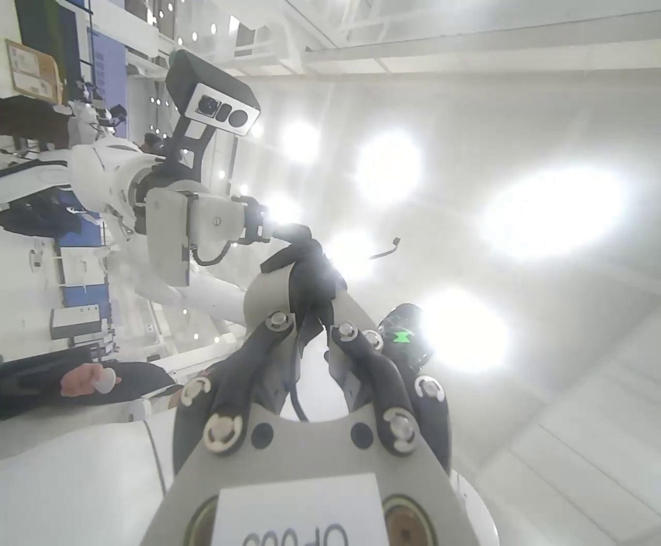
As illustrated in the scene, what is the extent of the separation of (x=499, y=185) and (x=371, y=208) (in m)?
2.192

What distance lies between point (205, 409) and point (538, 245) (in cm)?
522.4

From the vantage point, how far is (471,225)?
13.680 feet

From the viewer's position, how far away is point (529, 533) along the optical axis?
3.273 metres

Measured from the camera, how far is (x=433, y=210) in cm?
442.3

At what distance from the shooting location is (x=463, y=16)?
141.88 inches

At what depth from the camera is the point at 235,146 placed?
18.352 feet

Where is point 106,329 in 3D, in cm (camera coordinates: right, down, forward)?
(-423.8, 116.7, 462.1)

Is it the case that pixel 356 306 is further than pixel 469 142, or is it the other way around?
pixel 469 142

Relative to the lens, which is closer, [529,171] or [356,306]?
[356,306]

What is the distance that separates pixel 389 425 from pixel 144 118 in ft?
21.979

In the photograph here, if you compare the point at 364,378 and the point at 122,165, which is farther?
the point at 122,165

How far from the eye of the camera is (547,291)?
3.783m

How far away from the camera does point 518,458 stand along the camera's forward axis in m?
3.807

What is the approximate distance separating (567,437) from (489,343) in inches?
60.06

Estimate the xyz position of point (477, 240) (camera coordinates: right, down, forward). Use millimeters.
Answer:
(2882, -551, 4151)

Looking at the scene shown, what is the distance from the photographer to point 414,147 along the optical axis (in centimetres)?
440.0
